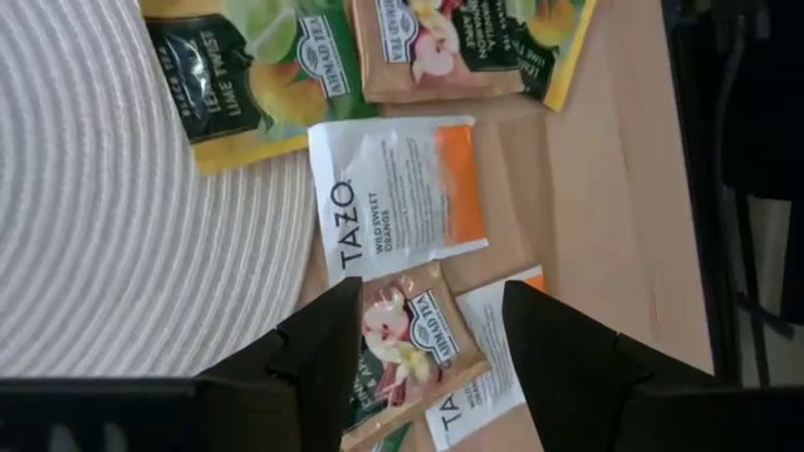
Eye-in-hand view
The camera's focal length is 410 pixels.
Query: Would the gripper have to move left or right to meet the white-and-orange packet at <396, 195>?
Result: Left
Query: How much reach is still needed along the approach axis to get level with the white-and-orange packet at <396, 195>?
Result: 79 millimetres
Query: Moving forward 30 millimetres along where it's aimed, does the hand stay short of the brown packet at <408, 338>?
Result: Yes
Query: With depth held fixed, what translation aligns the gripper with the brown packet at <408, 338>?
Result: Left 8 millimetres / down 57 millimetres
